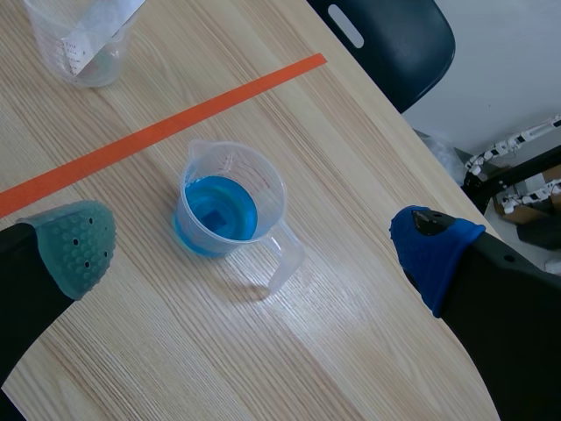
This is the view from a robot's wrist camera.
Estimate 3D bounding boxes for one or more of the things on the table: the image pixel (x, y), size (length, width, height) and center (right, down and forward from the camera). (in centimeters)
clear plastic measuring cup: [242, 164]; [17.8, 10.2, 8.5]; [-4.4, 0.3, 33.0] cm

